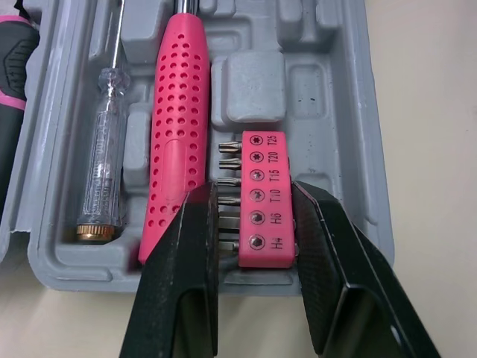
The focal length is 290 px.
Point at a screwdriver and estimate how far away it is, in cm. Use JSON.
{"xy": [182, 71], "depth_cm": 11.1}
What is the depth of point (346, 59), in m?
0.109
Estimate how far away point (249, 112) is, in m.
0.104
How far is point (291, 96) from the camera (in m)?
0.119
